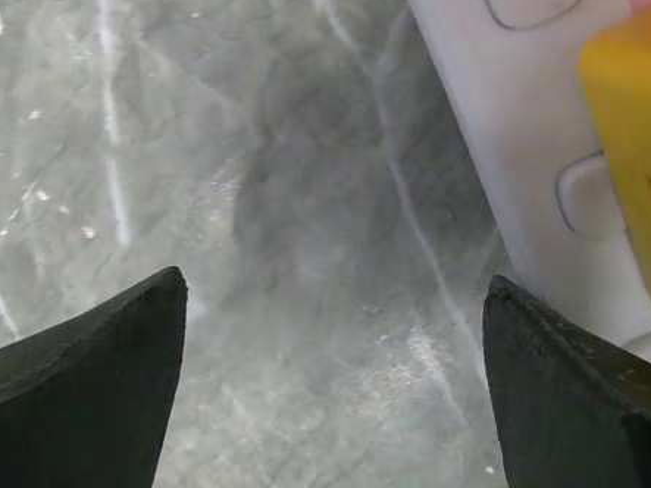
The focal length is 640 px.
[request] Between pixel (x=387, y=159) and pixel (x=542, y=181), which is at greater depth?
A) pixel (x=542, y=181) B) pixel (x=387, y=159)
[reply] B
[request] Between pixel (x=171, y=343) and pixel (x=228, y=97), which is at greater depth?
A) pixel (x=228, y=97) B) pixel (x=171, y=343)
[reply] A
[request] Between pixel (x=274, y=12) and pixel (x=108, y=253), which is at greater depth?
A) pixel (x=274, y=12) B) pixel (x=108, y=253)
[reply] B
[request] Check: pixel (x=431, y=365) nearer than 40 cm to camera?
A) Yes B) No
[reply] A
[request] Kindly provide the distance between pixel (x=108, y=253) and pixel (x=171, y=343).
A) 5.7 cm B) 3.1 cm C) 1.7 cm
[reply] A
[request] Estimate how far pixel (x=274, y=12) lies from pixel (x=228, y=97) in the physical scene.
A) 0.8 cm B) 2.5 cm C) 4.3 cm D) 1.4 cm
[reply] B
